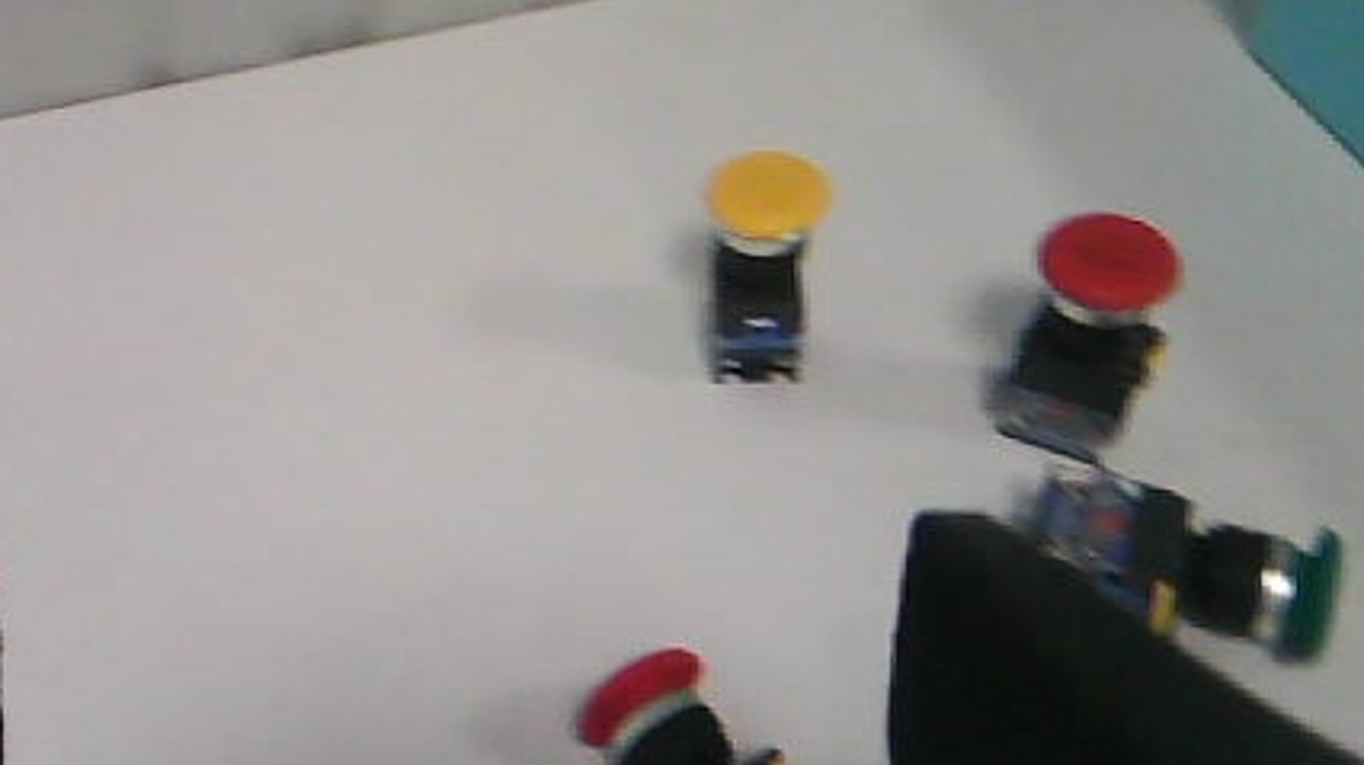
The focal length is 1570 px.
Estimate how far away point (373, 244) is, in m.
0.593
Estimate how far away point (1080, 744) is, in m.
0.084
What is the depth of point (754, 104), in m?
0.633
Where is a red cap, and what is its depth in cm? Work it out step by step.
Pixel: (1109, 264)
Endpoints: (1039, 262), (1179, 262)
Size in pixels = 1179 - 1039 = 140 px
Actual size: about 3.8 cm
Distance = focal length * actual size / size in pixels = 1570 * 3.8 / 140 = 42.6 cm
